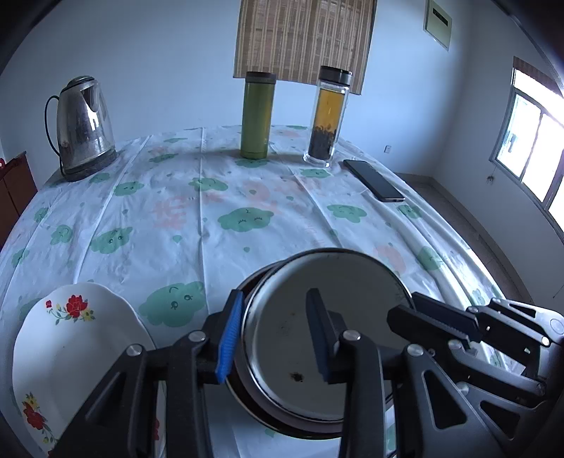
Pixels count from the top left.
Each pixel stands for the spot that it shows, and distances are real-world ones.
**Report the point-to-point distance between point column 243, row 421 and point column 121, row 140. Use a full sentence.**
As the crow flies, point column 243, row 421 to point column 121, row 140 is 1945 mm.

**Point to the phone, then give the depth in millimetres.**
column 374, row 180, 415 mm

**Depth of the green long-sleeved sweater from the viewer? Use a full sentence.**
I don't see any green long-sleeved sweater in this image.

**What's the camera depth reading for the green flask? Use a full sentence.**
The distance between the lens and the green flask is 369 mm.

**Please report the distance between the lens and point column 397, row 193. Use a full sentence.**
The z-distance from the camera to point column 397, row 193 is 395 mm.

